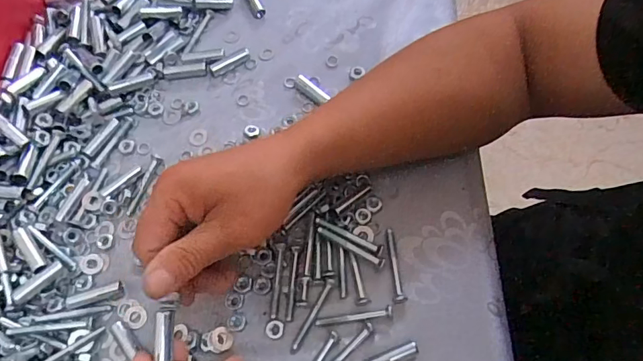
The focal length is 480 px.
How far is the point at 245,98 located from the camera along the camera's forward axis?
430mm

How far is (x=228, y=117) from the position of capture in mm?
425

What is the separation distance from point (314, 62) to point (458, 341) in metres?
0.271

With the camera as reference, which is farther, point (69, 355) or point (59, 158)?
point (59, 158)

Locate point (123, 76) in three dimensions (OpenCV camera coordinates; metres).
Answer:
(-0.182, -0.095, 0.433)

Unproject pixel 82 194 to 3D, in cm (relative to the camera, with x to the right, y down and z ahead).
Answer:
(-19.7, 1.1, 39.0)

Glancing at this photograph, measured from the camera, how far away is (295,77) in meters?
0.438

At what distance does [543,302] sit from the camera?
1.704ft

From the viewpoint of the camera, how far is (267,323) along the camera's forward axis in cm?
34.8

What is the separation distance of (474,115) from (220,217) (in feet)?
0.697

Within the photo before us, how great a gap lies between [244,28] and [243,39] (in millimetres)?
15

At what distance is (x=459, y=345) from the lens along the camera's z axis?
343mm

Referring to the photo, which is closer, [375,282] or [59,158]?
[375,282]

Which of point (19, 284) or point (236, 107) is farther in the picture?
point (236, 107)

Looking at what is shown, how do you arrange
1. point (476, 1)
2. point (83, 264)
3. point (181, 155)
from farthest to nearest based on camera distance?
point (476, 1) → point (181, 155) → point (83, 264)

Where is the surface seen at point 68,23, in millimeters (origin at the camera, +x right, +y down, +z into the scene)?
(-242, -150, 449)

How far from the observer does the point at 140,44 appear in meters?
0.437

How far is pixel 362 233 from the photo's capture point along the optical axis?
37.3cm

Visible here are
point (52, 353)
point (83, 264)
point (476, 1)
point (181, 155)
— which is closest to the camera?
point (52, 353)

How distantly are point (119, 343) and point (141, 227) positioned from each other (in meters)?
0.116

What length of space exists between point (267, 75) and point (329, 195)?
138 millimetres

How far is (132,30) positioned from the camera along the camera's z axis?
446 mm

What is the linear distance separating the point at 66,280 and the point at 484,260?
0.323 m
